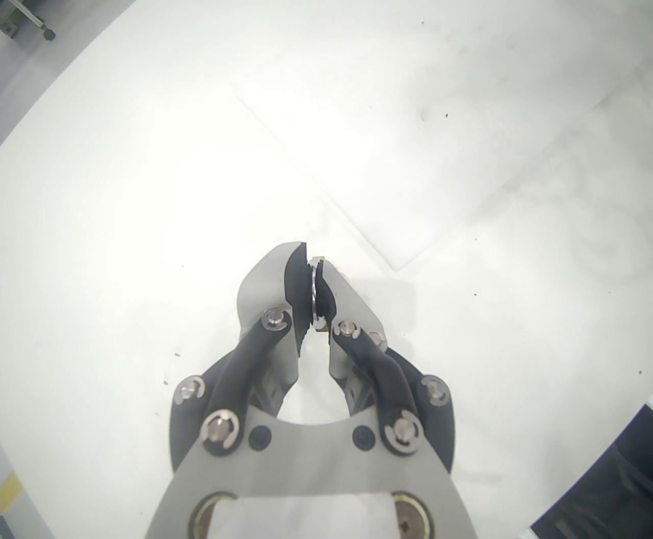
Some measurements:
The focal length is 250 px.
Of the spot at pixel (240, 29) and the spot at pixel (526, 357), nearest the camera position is the spot at pixel (526, 357).
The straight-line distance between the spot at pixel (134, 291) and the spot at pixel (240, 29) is 10 inches.
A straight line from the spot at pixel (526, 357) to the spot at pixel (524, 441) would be 2 inches long.
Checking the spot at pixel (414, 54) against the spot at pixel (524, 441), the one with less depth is the spot at pixel (524, 441).
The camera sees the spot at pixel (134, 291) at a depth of 8 inches.
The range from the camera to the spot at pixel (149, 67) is 9 inches.
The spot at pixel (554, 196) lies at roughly 6 inches from the camera.
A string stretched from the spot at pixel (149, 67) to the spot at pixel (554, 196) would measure 15 inches.
